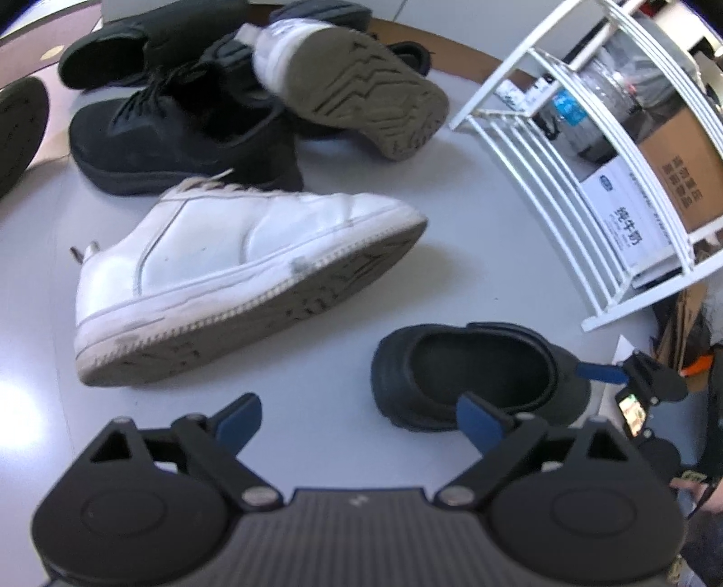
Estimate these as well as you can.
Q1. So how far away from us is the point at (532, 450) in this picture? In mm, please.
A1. Approx. 75 millimeters.

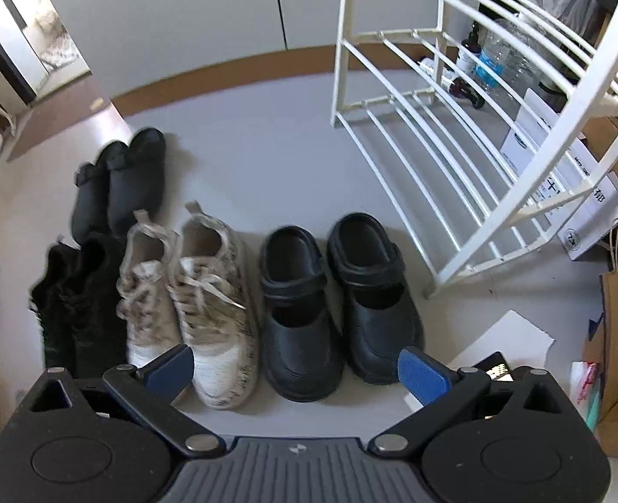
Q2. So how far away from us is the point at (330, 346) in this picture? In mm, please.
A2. Approx. 387 millimeters.

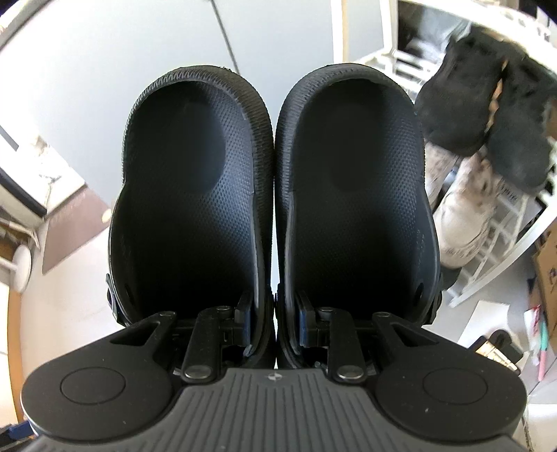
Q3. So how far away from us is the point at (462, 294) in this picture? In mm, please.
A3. Approx. 667 millimeters.

